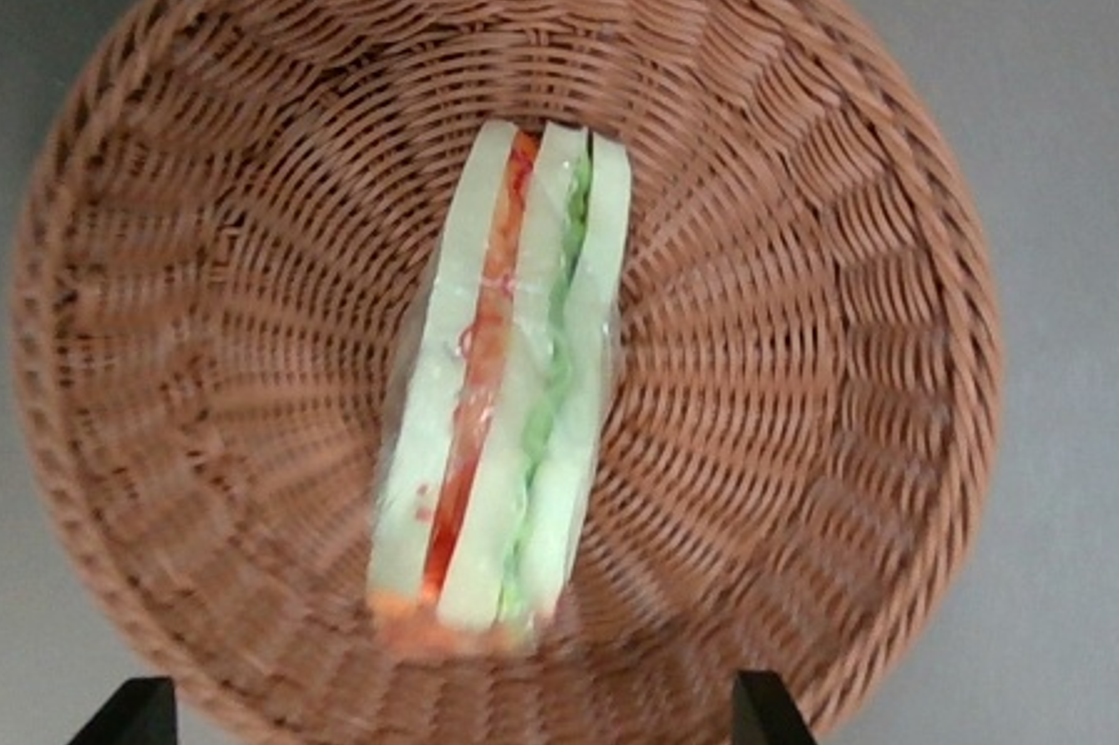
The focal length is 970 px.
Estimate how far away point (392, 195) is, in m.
0.303
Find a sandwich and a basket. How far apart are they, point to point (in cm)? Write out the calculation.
Sandwich: at (502, 397), depth ≈ 26.5 cm
Basket: at (833, 193), depth ≈ 28.5 cm
Offset across the image ≈ 11.2 cm
Depth offset = 28.5 − 26.5 = 2.0 cm
Straight-line distance = √(offset across the image² + depth offset²) = √(11.2² + 2.0²) = 11.4 cm
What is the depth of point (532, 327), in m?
0.268
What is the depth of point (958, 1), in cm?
29.5
